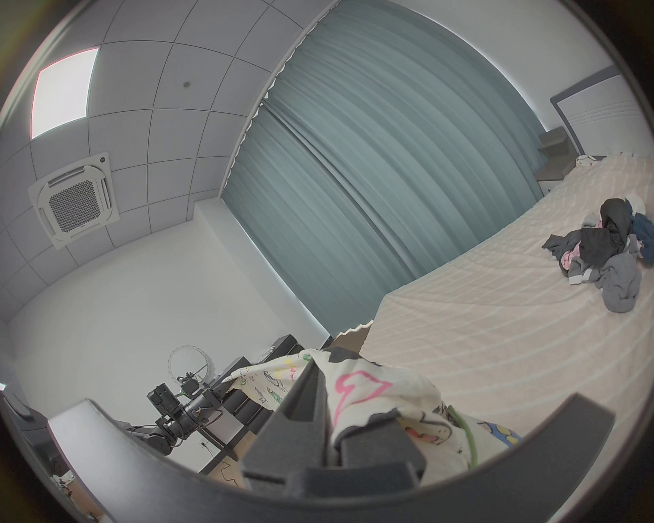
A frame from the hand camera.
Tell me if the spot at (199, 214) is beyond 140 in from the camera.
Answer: no
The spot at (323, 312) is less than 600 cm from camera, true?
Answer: yes
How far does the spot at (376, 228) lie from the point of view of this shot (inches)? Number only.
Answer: 61.7
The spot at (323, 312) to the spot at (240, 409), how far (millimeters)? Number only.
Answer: 1610
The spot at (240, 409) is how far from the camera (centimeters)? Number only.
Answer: 140.7
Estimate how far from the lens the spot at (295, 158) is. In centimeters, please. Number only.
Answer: 166.8
